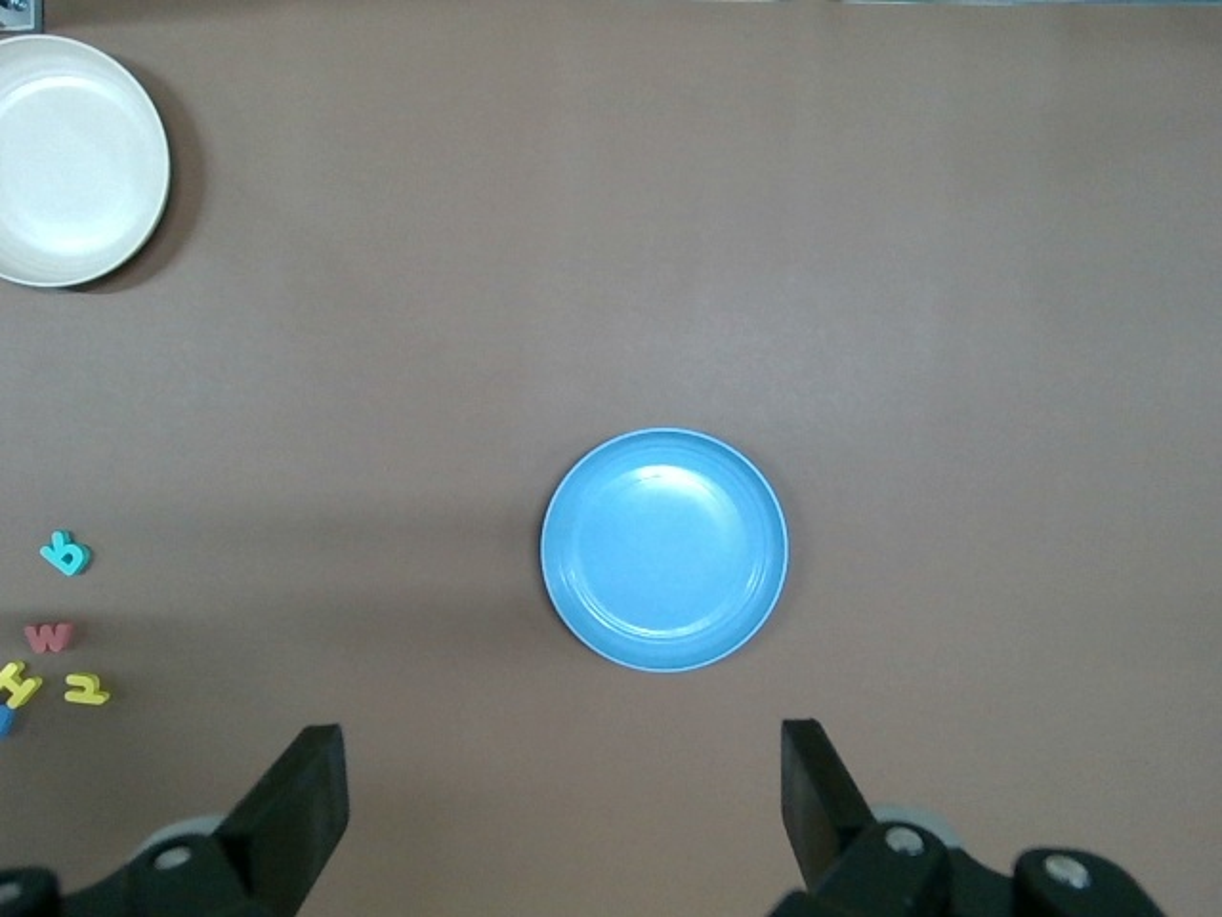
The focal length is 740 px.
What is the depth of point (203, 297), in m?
0.614
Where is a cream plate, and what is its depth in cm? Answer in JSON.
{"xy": [77, 161], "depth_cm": 60.7}
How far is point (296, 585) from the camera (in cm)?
62.3
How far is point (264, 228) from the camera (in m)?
0.610
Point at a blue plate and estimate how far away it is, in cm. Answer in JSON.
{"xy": [663, 551], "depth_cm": 60.9}
